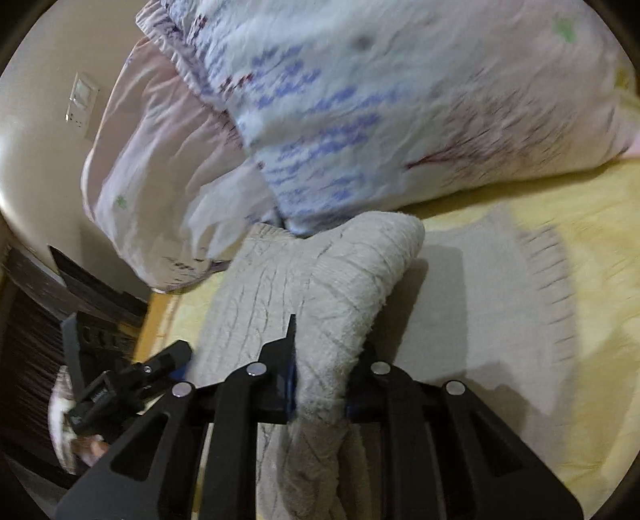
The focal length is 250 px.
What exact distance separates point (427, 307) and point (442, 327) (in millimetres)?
16

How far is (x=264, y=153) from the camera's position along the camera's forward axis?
208 mm

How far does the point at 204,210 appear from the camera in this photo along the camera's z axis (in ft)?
0.96

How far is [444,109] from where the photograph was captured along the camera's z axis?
12.1cm

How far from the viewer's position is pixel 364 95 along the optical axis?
0.441 ft

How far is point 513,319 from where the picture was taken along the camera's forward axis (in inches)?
4.20

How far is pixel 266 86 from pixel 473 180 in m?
0.18

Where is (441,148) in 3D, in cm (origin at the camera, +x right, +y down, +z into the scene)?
(8.4, -7.7, 14.4)

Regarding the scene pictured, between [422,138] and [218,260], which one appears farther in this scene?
[218,260]

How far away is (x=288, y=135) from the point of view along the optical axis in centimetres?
18.0

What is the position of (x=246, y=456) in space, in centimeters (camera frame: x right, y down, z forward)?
(-1.7, 4.6, 4.2)

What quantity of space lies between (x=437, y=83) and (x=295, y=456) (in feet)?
0.66

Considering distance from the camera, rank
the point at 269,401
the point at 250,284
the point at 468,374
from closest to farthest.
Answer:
the point at 269,401
the point at 468,374
the point at 250,284

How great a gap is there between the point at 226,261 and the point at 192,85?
262mm

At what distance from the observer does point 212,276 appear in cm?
40.3

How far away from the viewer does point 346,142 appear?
16.6cm

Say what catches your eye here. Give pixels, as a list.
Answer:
- beige wall [38,99]
- switch plate [82,99]

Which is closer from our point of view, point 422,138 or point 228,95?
point 422,138
